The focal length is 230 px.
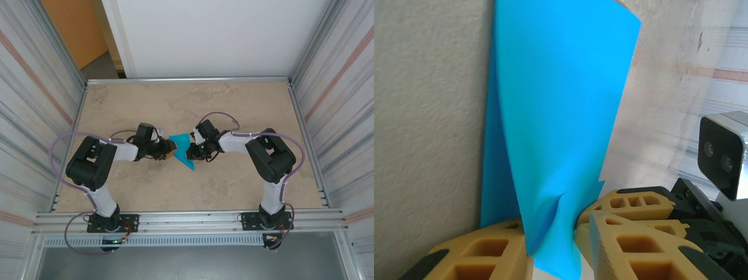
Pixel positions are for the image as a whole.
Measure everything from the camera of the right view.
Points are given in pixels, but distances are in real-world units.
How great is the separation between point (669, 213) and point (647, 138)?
104 millimetres

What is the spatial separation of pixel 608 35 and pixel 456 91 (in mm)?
82

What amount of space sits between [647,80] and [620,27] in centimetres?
7.8

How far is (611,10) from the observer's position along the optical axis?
107mm

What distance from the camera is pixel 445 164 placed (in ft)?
0.214

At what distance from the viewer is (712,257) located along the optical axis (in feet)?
0.407

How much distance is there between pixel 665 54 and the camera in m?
0.202

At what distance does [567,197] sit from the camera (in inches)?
5.01

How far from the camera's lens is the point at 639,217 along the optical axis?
0.149 metres

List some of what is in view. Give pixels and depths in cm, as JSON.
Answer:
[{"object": "folded teal-blue paper", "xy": [561, 116], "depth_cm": 10.1}]

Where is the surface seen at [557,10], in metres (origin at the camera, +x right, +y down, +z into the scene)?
(-0.001, -0.045, 0.079)

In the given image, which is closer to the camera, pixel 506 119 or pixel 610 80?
pixel 506 119

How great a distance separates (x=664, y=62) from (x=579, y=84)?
14.1cm

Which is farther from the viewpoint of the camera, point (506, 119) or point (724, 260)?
point (724, 260)

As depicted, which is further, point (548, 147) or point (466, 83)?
point (548, 147)

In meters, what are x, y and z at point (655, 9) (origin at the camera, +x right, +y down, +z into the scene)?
(0.065, -0.087, 0.153)

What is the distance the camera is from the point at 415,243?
2.56 inches

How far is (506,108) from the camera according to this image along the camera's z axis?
2.95 inches
